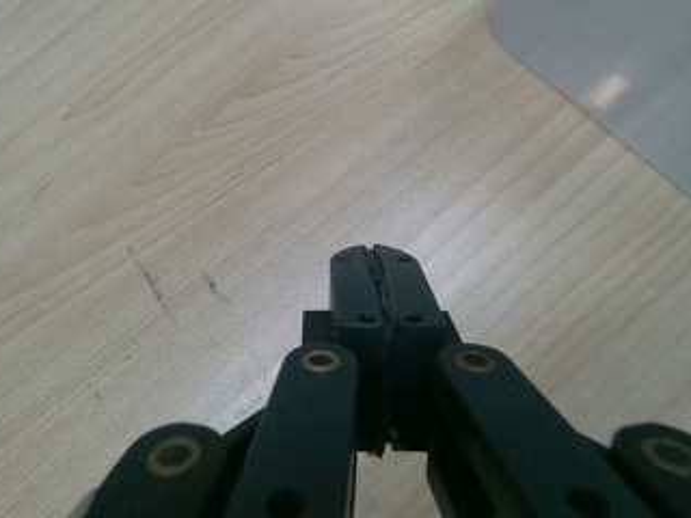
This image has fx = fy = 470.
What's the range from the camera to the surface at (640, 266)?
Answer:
Approximately 0.17 m
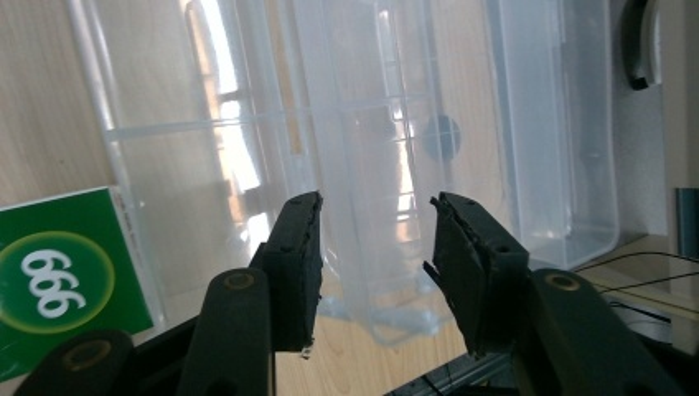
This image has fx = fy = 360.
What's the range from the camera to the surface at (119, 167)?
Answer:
Approximately 0.26 m
